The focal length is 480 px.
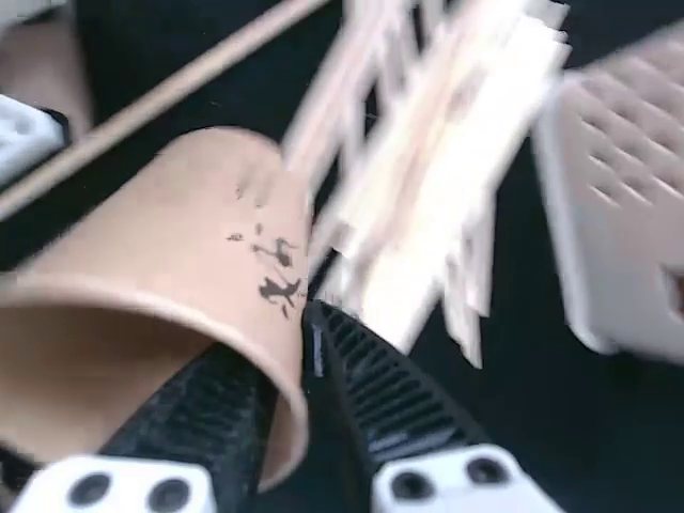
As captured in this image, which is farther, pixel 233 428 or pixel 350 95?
pixel 350 95

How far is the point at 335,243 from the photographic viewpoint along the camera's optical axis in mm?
212

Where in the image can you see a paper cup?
[160,245]

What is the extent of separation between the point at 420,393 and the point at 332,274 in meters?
0.118

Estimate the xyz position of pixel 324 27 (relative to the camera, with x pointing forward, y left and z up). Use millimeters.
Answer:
(211, 5, 96)

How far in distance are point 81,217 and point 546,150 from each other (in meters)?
0.209

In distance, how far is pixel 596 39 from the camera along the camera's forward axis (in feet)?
0.801

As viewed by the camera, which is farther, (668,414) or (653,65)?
(668,414)

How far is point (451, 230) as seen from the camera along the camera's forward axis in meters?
0.225

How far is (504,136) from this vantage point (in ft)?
0.758

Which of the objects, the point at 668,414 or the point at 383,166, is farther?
the point at 668,414

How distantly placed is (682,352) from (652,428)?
8.8cm

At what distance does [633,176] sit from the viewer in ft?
0.643

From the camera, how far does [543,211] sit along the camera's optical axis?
242mm

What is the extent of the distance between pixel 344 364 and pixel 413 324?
12.1cm

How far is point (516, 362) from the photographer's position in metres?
0.241

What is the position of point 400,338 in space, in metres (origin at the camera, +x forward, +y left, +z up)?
(0.220, -0.029, -0.041)

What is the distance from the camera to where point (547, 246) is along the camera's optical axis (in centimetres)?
24.4
